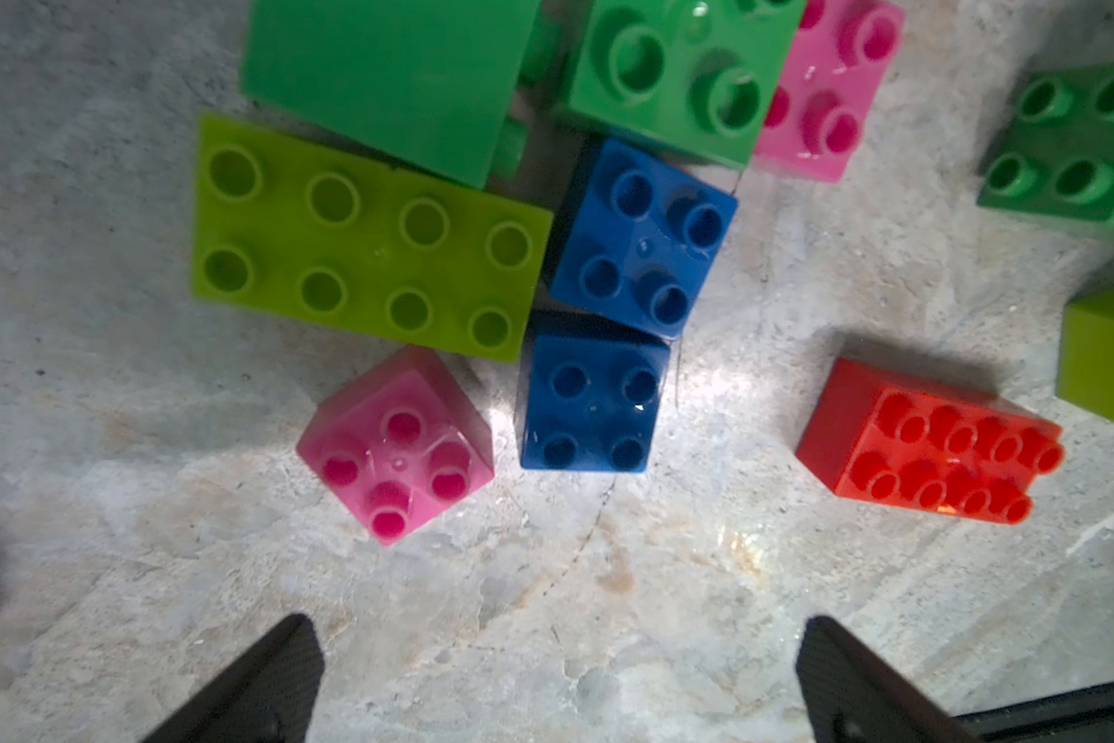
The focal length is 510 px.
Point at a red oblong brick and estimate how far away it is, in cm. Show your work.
Location: (928, 446)
Edges: (811, 417), (1036, 478)
Apparent size = √((1036 - 811)² + (478 - 417)²) = 233 px
True size ≈ 6.9 cm
Depth = focal length × true size / apparent size = 510 × 6.9 / 233 = 15.1 cm
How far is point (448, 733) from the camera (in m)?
0.171
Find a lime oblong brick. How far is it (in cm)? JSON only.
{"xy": [370, 247], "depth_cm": 9.6}
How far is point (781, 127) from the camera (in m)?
0.100
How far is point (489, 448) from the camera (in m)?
0.126
